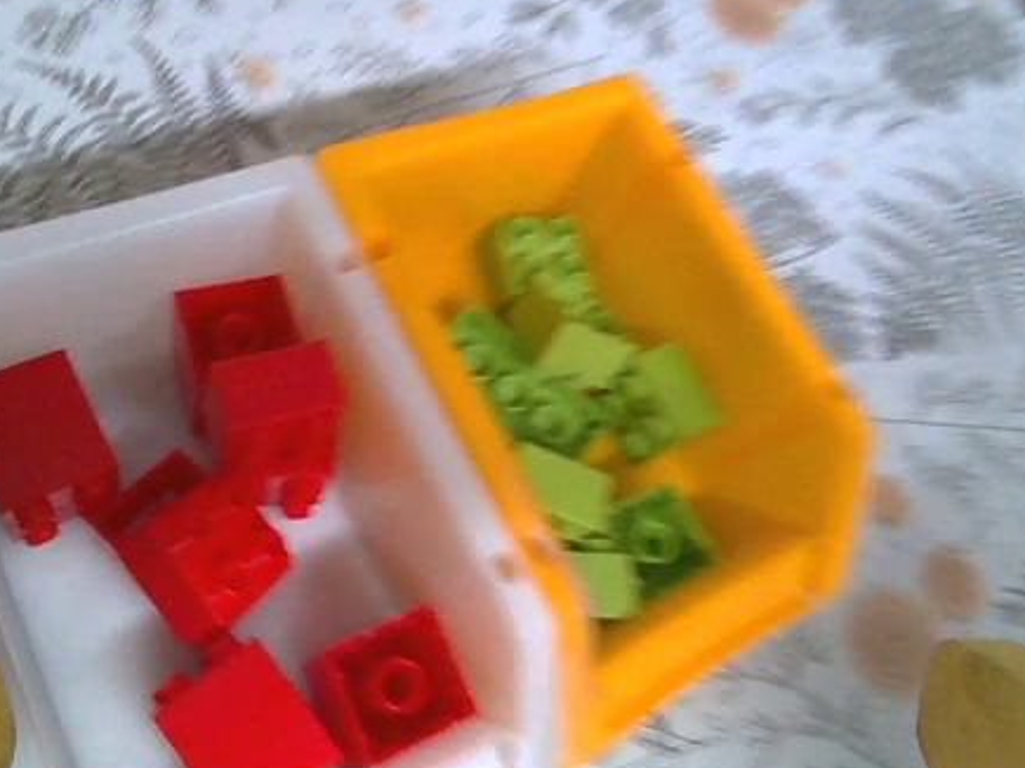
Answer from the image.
Between the red lego @ (27, 415) and the orange bin @ (776, 479), which one has the shorter length in reality? Answer: red lego
Please say whether the red lego @ (27, 415) appears left or right of the light green lego @ (609, 573) in the photo. Answer: left
To get the red lego @ (27, 415) over to the orange bin @ (776, 479), would it have to go right or left in the image? Answer: right
Toward the red lego @ (27, 415) in the image: is the light green lego @ (609, 573) moved up or down? Answer: up
